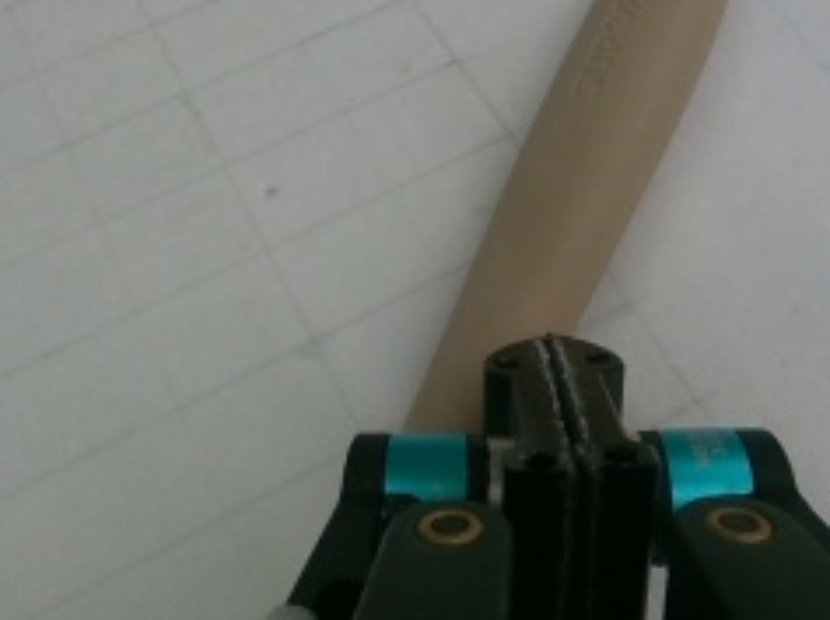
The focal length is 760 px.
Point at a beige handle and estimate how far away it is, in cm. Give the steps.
Position in the image: (604, 127)
Edge pixels: (515, 166), (624, 221)
Size in the image = √((624 - 515)² + (221 - 166)²) = 122 px
Real size ≈ 1.7 cm
Distance from the camera = focal length · real size / size in the image = 760 · 1.7 / 122 = 10.6 cm
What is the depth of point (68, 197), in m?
0.13
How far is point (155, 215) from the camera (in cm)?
13.1
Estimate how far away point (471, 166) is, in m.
0.13
